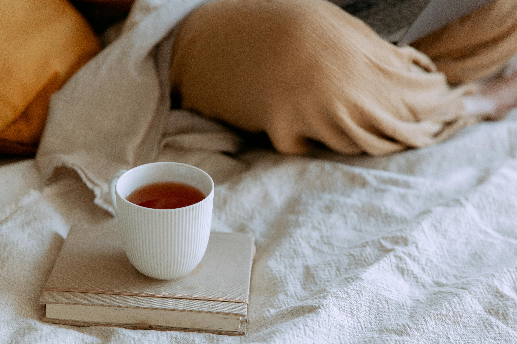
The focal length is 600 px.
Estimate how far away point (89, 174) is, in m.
0.688
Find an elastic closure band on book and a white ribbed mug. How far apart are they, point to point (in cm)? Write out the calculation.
Elastic closure band on book: pixel (147, 294), depth ≈ 54.6 cm
White ribbed mug: pixel (163, 226), depth ≈ 52.0 cm
Gap in the image plane ≈ 6.7 cm
Depth gap = 54.6 - 52.0 = 2.6 cm
Total distance = √(gap in the image plane² + depth gap²) = √(6.7² + 2.6²) = 7.2 cm
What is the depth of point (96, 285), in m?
0.553
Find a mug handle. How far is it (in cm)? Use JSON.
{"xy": [112, 187], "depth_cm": 56.1}
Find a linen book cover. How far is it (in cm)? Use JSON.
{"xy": [141, 296], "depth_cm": 54.6}
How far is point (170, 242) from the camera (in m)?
0.528
